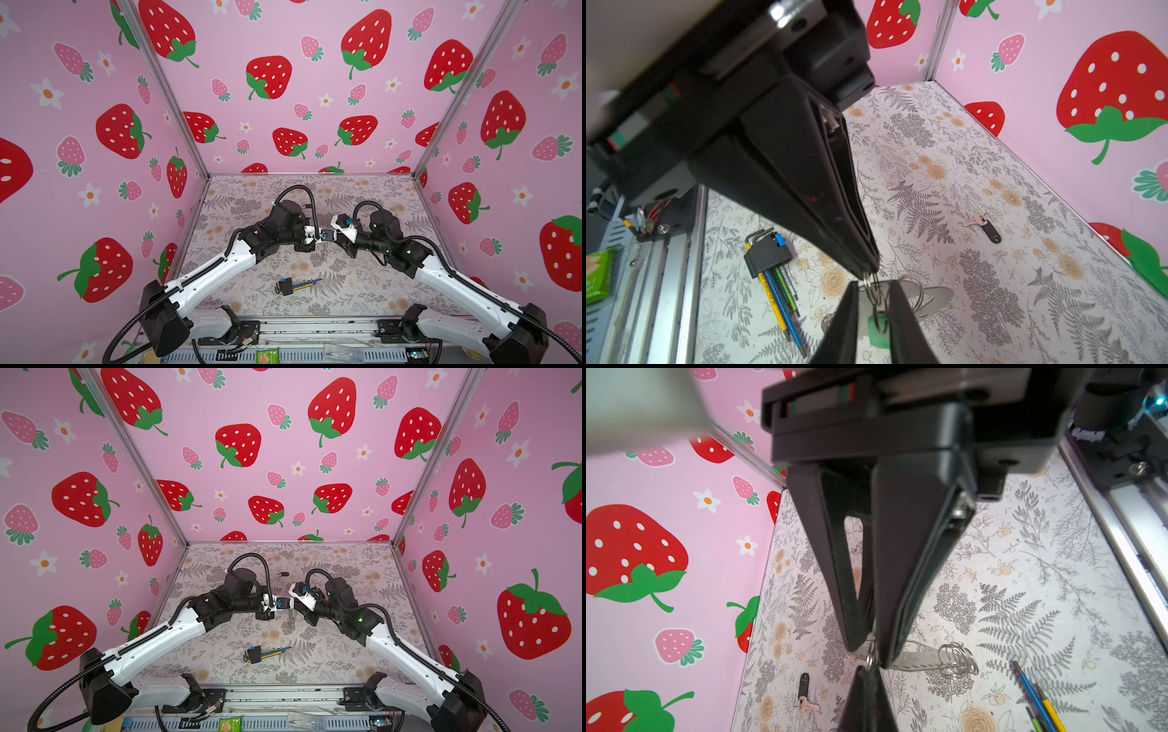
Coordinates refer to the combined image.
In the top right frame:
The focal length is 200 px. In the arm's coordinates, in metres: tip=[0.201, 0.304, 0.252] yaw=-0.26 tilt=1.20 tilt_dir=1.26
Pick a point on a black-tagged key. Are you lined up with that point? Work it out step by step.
Black-tagged key: pixel (991, 232)
Going straight down, the gripper lands at: (871, 294)
Gap right in the image ≈ 0.267 m
Gap up in the image ≈ 0.165 m
Image right, in the arm's axes = (cos(yaw), sin(yaw)) = (cos(-0.26), sin(-0.26)) = (0.966, -0.257)
Image up, in the arm's axes = (-sin(yaw), cos(yaw)) = (0.257, 0.966)
Move = gap right · image right + gap up · image up = 0.267 · (0.966, -0.257) + 0.165 · (0.257, 0.966) = (0.300, 0.091) m
Target = tip + move = (0.201, 0.304) + (0.300, 0.091) = (0.501, 0.395) m
Distance to move = √(0.300² + 0.091²) = 0.313 m
Lined up (within 0.02 m)? 0.313 ≥ 0.02, so no
